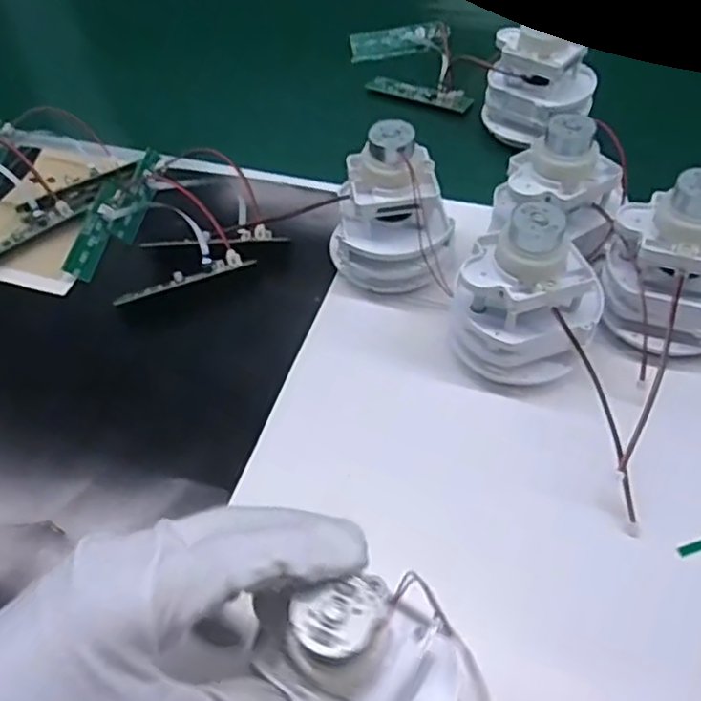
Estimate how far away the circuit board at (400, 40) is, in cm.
57.6
